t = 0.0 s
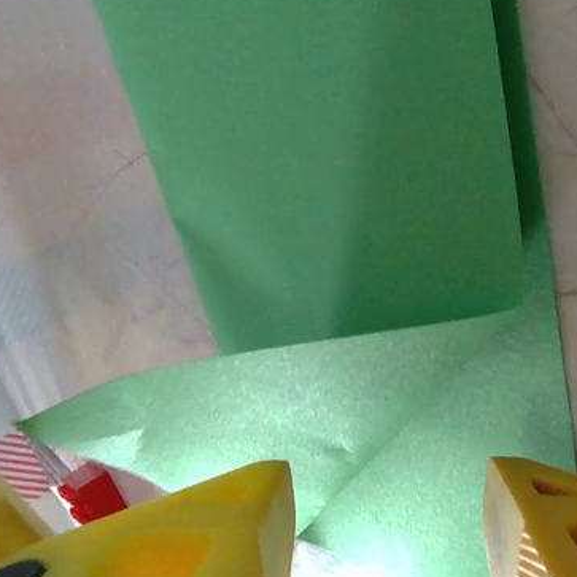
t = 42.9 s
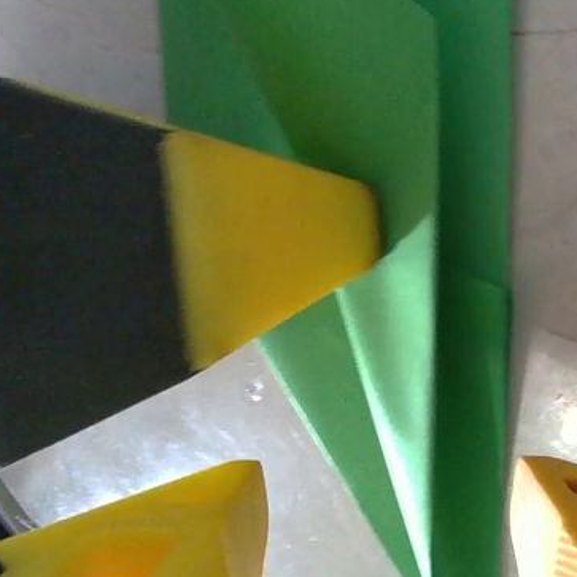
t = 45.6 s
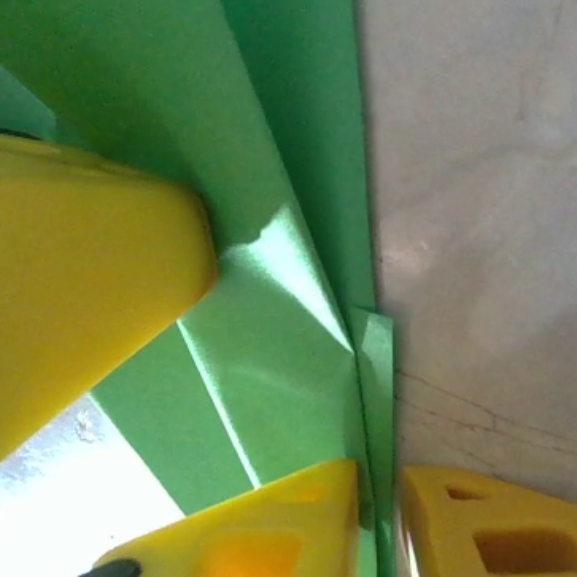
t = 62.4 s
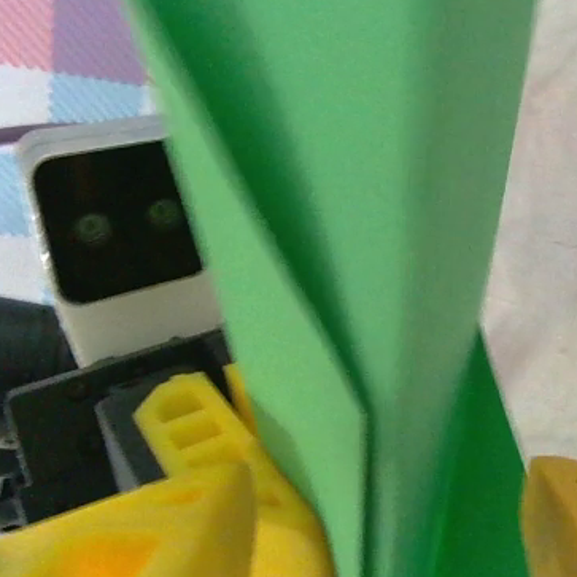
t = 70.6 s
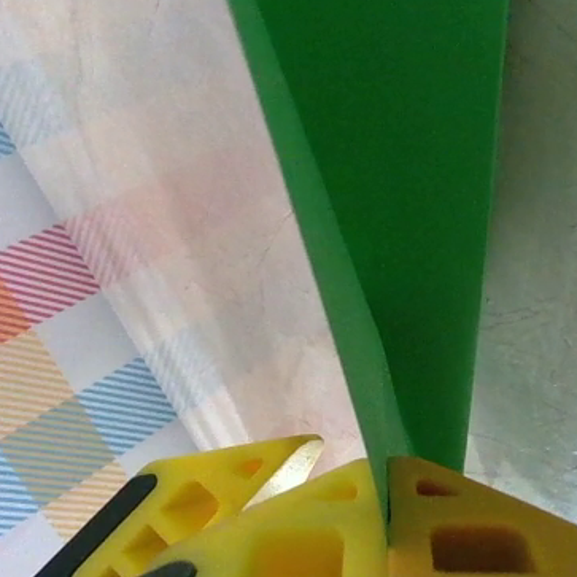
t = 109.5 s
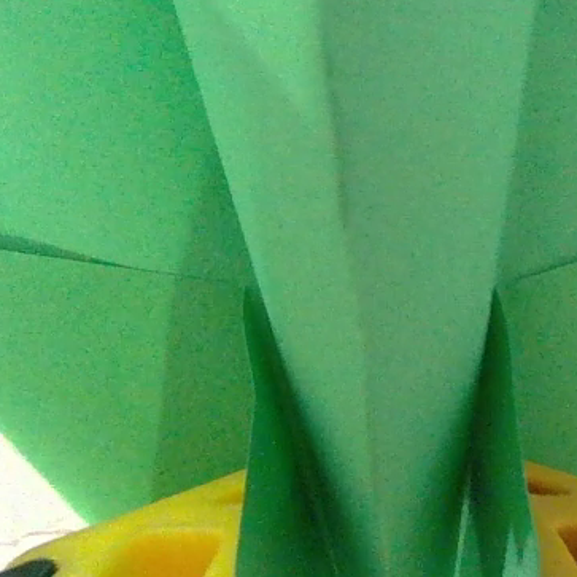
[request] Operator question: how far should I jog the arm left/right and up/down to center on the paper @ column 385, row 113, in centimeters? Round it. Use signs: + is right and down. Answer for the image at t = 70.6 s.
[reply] 0, -5
